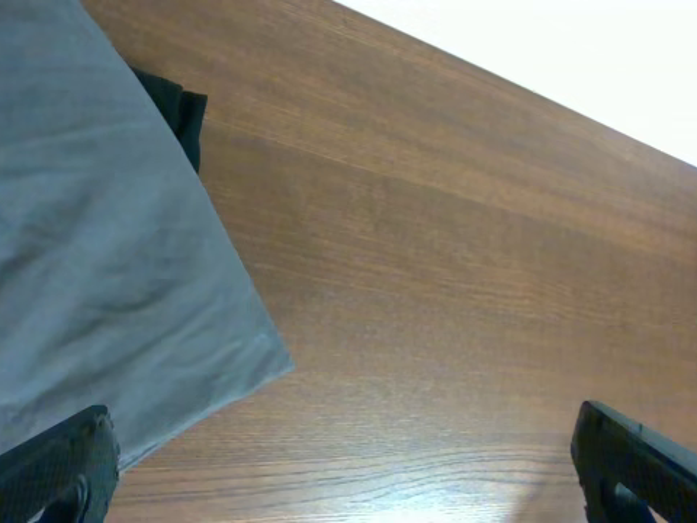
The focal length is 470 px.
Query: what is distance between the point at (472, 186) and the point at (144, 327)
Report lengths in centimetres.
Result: about 34.1 cm
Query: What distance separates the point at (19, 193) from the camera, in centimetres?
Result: about 22.1 cm
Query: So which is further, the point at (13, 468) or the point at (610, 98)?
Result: the point at (610, 98)
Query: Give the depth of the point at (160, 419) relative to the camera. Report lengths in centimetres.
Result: about 23.2 cm
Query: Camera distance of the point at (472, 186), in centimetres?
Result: about 46.9 cm
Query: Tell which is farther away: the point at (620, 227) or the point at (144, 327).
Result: the point at (620, 227)
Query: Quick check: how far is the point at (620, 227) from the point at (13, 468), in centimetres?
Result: about 63.9 cm
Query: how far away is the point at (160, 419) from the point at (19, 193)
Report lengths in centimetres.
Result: about 12.7 cm
